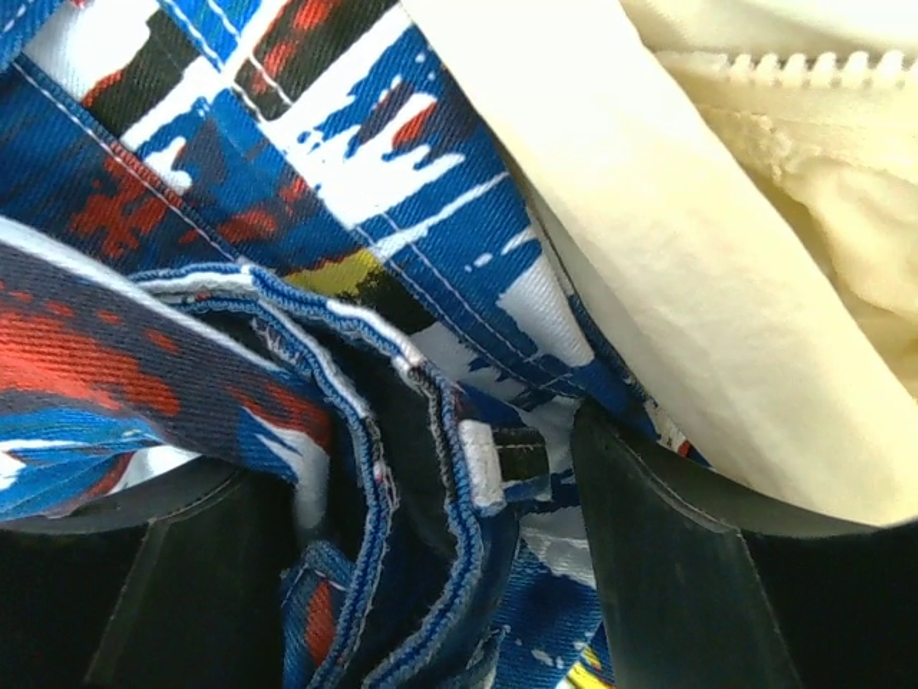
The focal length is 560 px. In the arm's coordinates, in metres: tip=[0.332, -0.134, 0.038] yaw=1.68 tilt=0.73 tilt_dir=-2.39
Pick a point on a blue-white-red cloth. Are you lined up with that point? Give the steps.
Blue-white-red cloth: at (289, 172)
Where the gripper would land if it went straight down: (454, 410)
Offset right in the picture ≈ -0.007 m
Offset up in the picture ≈ 0.060 m
Picture right, in the arm's axes = (cos(yaw), sin(yaw)) = (cos(1.68), sin(1.68)) = (-0.109, 0.994)
Picture up, in the arm's axes = (-sin(yaw), cos(yaw)) = (-0.994, -0.109)
Move = offset right × picture right + offset up × picture up = -0.007 × (-0.109, 0.994) + 0.060 × (-0.994, -0.109) = (-0.059, -0.013) m
Target = tip + move = (0.332, -0.134) + (-0.059, -0.013) = (0.273, -0.147) m
Length of the move = √((-0.059)² + (-0.013)²) = 0.060 m
Lined up (within 0.02 m)? 0.060 ≥ 0.02, so no
